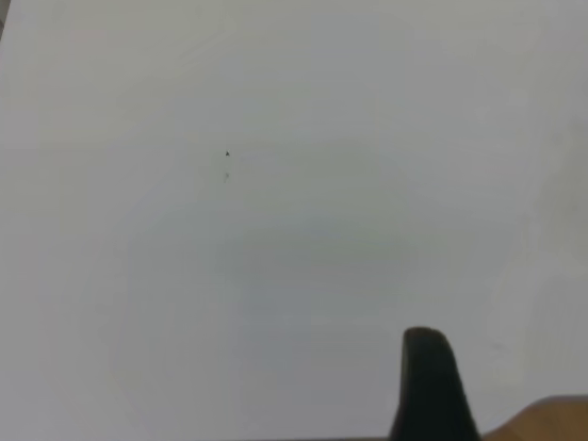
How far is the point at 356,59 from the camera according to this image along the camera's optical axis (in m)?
0.606

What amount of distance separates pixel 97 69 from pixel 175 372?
0.985 ft

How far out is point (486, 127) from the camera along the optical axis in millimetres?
563

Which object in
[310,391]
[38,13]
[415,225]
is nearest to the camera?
[310,391]

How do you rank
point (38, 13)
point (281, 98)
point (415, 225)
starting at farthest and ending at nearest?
point (38, 13)
point (281, 98)
point (415, 225)

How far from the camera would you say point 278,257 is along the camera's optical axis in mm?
525

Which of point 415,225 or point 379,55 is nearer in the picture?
point 415,225

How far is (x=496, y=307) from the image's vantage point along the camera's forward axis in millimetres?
493

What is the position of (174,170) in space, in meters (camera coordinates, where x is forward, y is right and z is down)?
(0.568, -0.103, -0.043)

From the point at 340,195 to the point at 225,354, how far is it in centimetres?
16.0

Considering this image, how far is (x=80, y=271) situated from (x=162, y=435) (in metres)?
0.149

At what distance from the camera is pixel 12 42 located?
0.643 m

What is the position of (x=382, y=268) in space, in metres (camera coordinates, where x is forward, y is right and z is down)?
(0.514, 0.071, 0.039)

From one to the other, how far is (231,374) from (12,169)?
26.9 centimetres

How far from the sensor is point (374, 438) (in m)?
0.088

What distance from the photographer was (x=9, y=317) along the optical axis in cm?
52.0

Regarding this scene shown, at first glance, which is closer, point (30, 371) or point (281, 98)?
point (30, 371)

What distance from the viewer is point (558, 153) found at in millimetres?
546

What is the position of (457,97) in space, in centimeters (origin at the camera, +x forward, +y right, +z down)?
(57.9, 14.6, -11.0)

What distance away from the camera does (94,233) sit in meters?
0.547

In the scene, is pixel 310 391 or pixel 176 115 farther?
pixel 176 115

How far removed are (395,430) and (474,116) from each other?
0.513 m

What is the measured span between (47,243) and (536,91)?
43.8 cm
